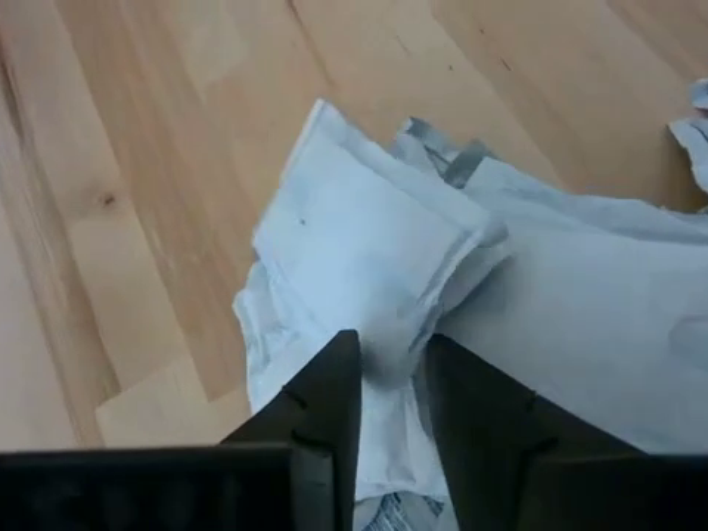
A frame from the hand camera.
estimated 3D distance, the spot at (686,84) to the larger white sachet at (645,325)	90 millimeters
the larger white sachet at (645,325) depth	90 millimeters
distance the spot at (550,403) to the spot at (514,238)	42 millimeters
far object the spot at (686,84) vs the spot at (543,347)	the spot at (686,84)
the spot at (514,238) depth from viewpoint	105 millimeters
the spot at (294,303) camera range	126 millimeters
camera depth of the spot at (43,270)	194 millimeters
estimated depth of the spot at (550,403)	72 millimeters
